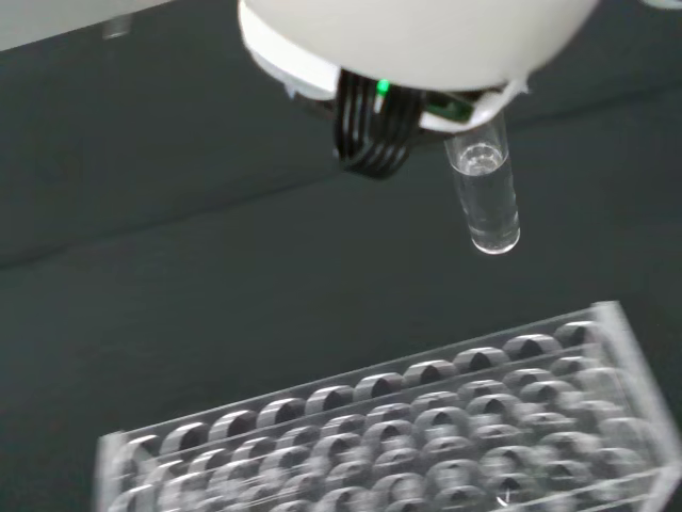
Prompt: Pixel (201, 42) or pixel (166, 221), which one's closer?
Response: Pixel (166, 221)

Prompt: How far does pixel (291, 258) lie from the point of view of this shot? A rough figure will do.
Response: 46 centimeters

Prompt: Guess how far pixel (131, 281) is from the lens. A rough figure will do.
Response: 48 centimeters

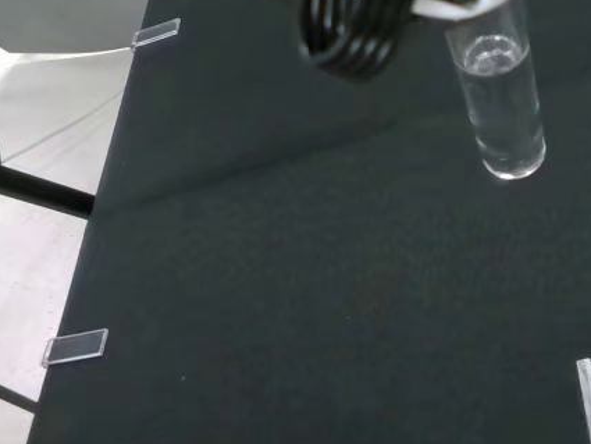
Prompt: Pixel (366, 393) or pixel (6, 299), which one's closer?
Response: Pixel (366, 393)

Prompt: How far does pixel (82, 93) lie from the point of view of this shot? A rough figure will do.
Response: 188 centimeters

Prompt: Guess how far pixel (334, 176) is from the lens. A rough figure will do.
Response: 52 centimeters

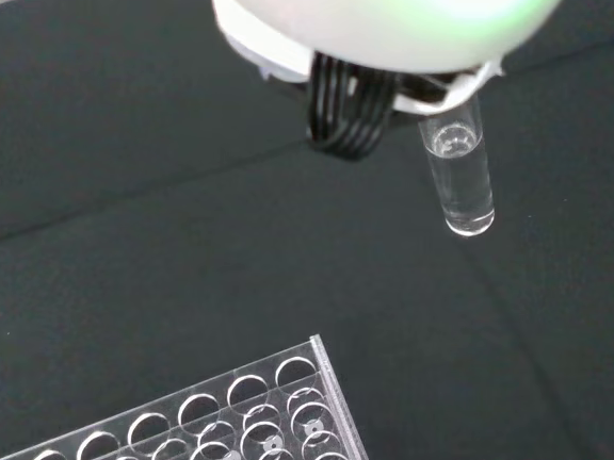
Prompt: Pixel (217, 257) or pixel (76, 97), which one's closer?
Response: Pixel (217, 257)

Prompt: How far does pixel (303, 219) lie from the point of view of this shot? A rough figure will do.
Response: 46 centimeters

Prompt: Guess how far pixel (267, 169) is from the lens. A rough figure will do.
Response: 49 centimeters

